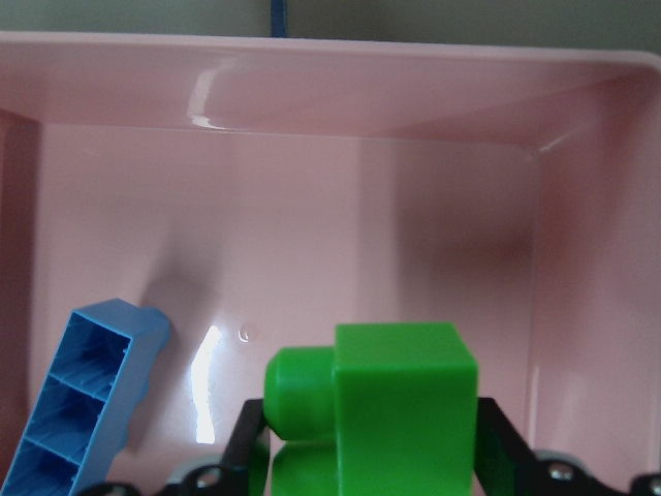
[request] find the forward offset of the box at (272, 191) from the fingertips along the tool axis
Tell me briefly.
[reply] Around 11.6 centimeters to go.
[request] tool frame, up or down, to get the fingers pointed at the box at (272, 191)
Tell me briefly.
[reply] Move up.
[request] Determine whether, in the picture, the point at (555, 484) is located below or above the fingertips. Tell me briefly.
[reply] The point at (555, 484) appears below the fingertips in the picture.
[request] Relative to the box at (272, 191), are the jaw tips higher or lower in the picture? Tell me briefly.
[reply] In the picture, the jaw tips appear lower than the box at (272, 191).
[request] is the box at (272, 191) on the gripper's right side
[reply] no
